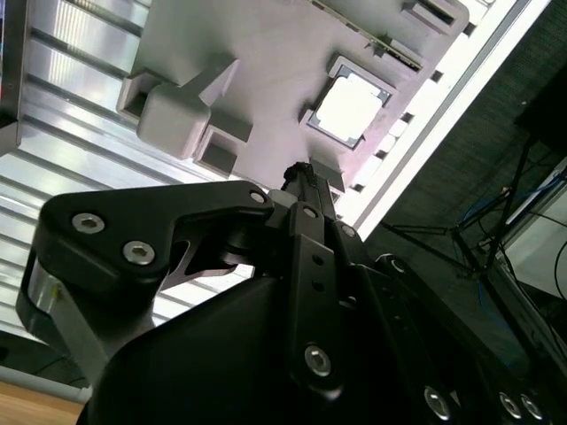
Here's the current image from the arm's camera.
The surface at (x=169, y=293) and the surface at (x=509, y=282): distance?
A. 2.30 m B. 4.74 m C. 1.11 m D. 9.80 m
C

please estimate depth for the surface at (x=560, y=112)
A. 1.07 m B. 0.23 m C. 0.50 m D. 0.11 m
A

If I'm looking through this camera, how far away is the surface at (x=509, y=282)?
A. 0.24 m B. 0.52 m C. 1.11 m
C

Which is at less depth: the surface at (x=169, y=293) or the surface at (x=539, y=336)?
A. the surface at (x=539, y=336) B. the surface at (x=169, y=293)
B

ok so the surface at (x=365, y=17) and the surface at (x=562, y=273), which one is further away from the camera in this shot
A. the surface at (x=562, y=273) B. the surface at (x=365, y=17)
A

